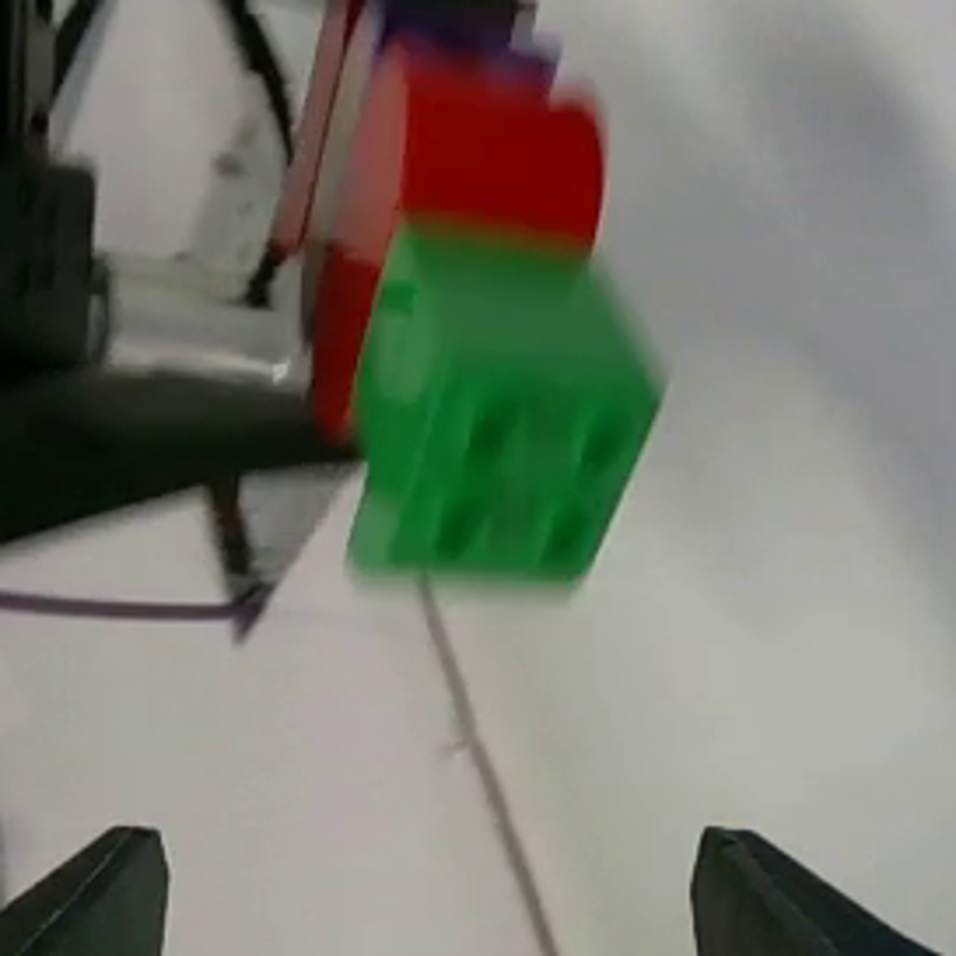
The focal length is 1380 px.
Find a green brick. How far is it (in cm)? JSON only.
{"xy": [509, 397], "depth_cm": 17.7}
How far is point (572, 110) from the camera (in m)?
0.206
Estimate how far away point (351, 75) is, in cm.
22.6
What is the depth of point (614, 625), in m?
0.406
